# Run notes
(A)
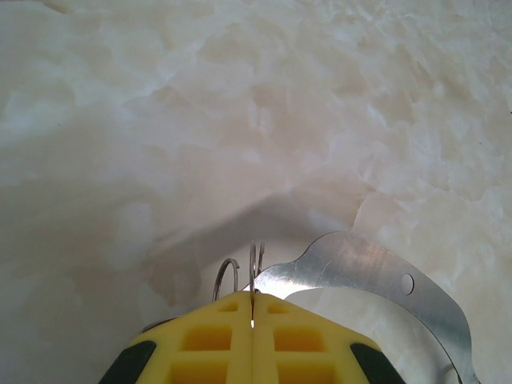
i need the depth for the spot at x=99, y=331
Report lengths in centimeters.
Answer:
10.6 centimeters
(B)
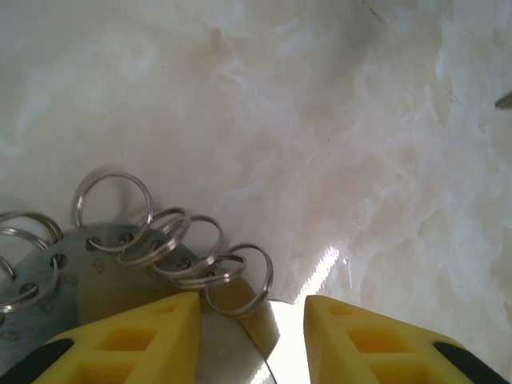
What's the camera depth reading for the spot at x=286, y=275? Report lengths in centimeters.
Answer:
11.3 centimeters
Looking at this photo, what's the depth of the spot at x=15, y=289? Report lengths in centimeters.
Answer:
8.3 centimeters
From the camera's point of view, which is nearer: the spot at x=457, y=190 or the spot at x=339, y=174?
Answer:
the spot at x=339, y=174
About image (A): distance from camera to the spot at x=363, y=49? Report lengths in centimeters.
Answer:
21.0 centimeters
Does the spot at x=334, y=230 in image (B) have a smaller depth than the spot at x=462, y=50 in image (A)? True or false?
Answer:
true
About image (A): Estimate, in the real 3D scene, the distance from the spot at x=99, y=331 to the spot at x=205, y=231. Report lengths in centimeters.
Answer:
5.1 centimeters
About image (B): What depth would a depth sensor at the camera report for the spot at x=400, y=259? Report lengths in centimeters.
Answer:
13.2 centimeters
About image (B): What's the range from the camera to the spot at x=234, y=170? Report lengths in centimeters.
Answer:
11.0 centimeters
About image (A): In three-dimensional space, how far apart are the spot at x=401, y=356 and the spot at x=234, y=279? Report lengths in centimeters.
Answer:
9.6 centimeters
